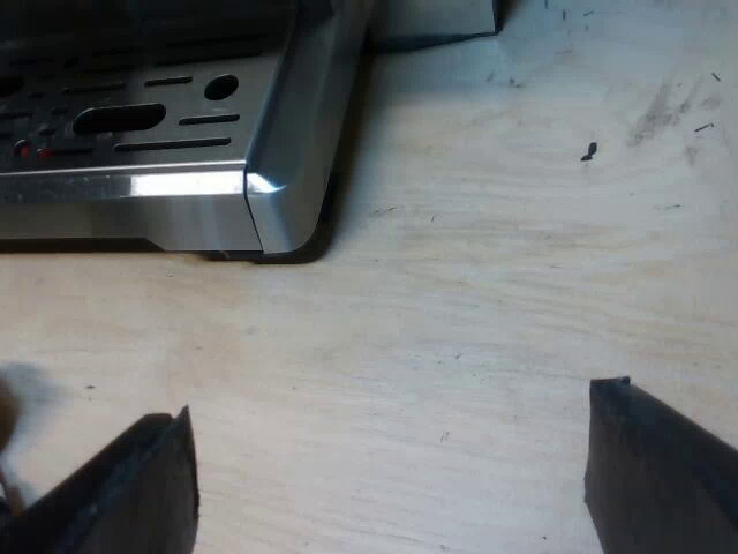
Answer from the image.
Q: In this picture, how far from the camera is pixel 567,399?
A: 11.5 inches
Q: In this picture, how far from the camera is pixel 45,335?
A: 15.1 inches
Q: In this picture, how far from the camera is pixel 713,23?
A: 15.3 inches
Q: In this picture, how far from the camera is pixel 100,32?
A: 16.9 inches
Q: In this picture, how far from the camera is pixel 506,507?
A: 10.8 inches
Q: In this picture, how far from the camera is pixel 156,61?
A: 15.7 inches
